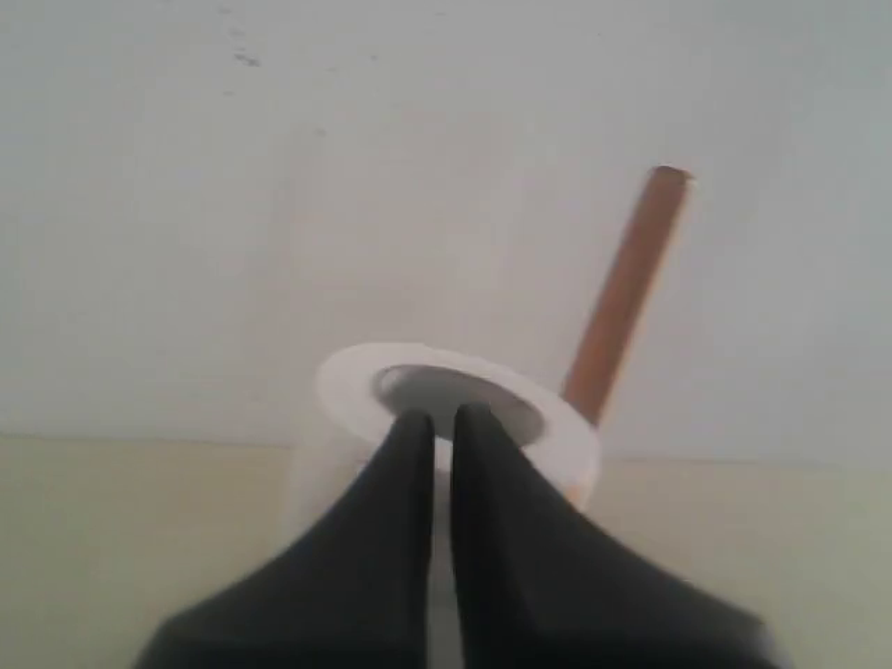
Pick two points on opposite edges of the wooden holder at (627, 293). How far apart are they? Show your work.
True size ≈ 2.3 cm
Edge pixels: (603, 284), (646, 301)
Size in pixels = √((646 - 603)² + (301 - 284)²) = 46 px
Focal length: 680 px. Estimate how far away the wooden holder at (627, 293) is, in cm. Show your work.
Depth = focal length × true size / size in pixels = 680 × 2.3 / 46 = 34.0 cm
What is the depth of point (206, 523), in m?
0.502
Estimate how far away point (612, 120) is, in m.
0.623
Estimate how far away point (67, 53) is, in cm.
46.6
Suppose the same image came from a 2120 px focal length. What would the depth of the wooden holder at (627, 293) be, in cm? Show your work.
Depth = focal length × true size / size in pixels = 2120 × 2.3 / 46 = 106.0 cm
